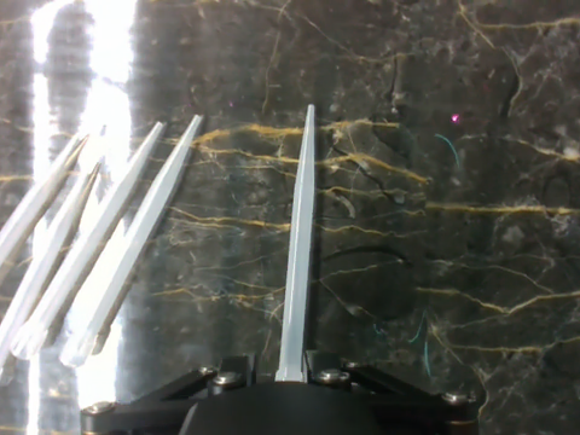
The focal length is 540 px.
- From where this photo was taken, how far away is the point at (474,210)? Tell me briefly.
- The point at (474,210) lies at roughly 9.9 inches from the camera.
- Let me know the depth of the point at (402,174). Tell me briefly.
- The point at (402,174) is at a depth of 10.0 inches.
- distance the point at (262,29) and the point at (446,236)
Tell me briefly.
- Between the point at (262,29) and the point at (446,236), the distance is 5.1 inches.
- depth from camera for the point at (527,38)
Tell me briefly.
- Seen from the camera, the point at (527,38) lies at a depth of 9.3 inches.
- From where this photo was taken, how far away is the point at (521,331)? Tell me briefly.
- The point at (521,331) appears at a camera distance of 10.1 inches.
